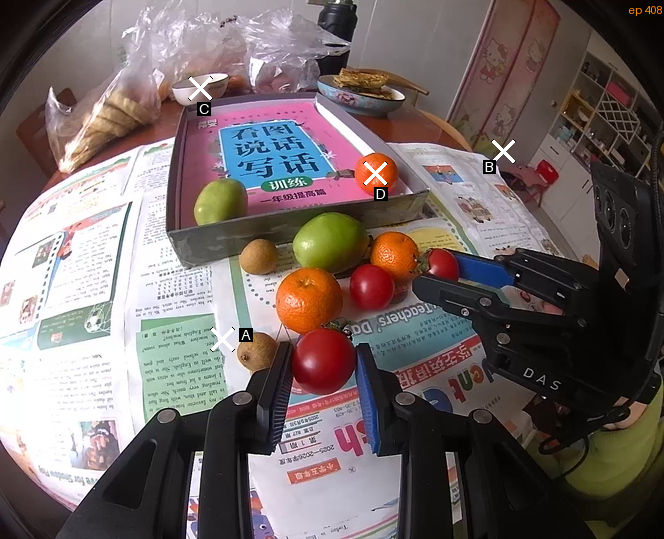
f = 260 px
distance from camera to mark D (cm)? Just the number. 21.4
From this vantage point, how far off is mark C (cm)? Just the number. 30.8
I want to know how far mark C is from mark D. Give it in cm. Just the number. 37.0
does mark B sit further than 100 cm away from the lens Yes.
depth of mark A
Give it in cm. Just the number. 15.3
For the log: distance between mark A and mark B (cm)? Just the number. 268.3
